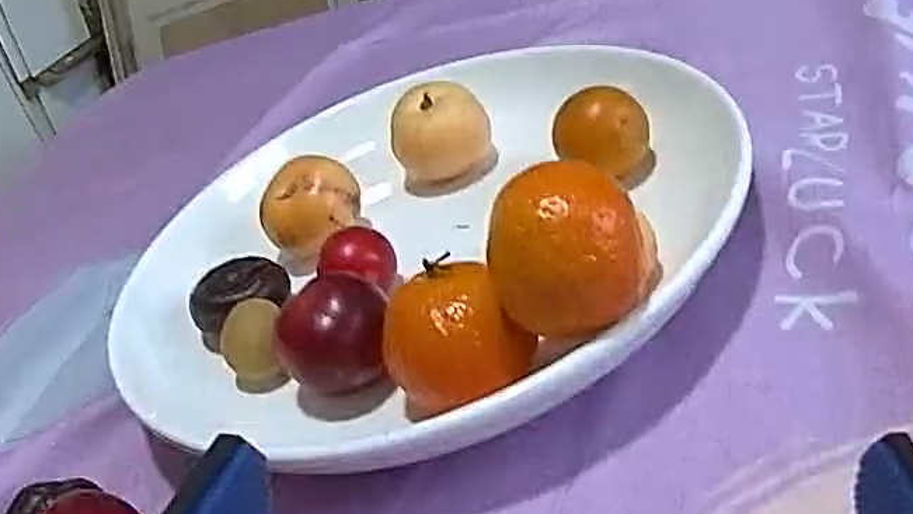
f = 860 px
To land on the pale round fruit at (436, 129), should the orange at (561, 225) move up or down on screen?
up

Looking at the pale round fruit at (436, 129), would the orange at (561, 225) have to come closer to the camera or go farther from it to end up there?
farther

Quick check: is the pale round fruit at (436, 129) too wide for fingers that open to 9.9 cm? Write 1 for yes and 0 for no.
0

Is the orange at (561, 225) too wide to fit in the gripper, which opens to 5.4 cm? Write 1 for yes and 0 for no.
0

